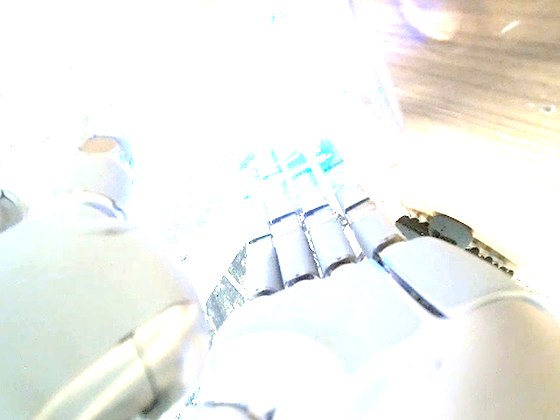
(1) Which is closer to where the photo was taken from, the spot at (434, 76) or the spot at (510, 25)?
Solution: In the comparison between the spot at (434, 76) and the spot at (510, 25), the closer to the camera is the spot at (510, 25).
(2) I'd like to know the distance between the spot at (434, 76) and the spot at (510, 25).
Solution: In the real scene, the spot at (434, 76) and the spot at (510, 25) are separated by 3.9 centimetres, point to point.
